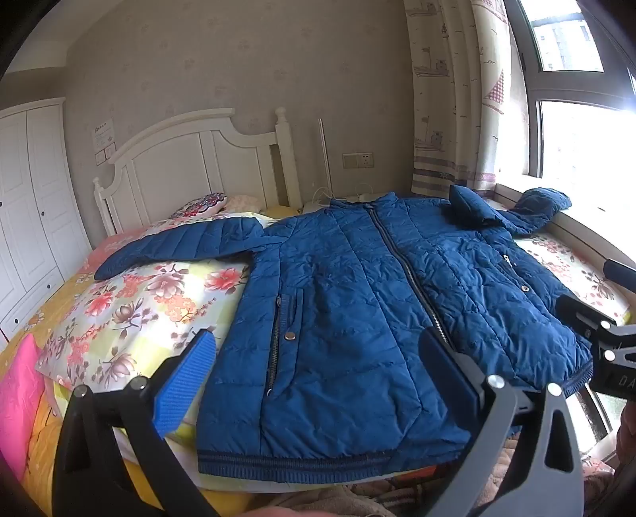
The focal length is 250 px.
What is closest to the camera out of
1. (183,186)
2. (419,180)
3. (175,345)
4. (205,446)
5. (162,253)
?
(205,446)

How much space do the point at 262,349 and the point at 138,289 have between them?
284 millimetres

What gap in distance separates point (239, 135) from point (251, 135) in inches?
2.77

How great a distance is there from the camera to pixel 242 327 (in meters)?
0.300

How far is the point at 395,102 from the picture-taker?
42.95 inches

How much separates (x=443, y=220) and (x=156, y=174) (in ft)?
5.053

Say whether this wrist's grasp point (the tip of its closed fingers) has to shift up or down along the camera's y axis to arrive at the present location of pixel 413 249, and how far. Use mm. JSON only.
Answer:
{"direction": "up", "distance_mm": 58}

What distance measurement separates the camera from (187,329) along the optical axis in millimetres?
329

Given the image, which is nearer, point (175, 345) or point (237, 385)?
point (237, 385)

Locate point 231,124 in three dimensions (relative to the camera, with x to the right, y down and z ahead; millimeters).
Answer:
(-464, -756, 1131)

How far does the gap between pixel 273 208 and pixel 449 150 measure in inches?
37.07

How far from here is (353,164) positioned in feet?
4.177

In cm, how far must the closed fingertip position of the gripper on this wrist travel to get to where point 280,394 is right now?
12.9

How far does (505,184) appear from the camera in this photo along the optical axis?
59.7 cm

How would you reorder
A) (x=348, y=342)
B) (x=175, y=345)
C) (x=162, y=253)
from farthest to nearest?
1. (x=162, y=253)
2. (x=175, y=345)
3. (x=348, y=342)

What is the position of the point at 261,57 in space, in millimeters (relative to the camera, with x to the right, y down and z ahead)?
(-302, -1122, 966)

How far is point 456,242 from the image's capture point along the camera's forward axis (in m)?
0.396

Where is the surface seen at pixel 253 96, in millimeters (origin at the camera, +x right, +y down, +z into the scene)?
(-345, -904, 1079)

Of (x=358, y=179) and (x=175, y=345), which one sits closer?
(x=175, y=345)

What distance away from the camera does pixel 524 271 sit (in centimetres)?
28.8

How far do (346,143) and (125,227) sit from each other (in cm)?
160.1

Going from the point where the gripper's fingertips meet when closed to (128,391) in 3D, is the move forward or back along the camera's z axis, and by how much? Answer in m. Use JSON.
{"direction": "back", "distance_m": 0.074}

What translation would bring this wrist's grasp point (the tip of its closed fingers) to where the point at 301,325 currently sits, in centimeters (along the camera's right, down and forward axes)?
(-1.9, 4.2, 16.4)

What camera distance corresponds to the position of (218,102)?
1079 mm

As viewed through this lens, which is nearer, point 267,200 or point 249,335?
point 249,335

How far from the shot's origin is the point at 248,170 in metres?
1.255

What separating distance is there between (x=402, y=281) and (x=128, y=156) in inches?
67.99
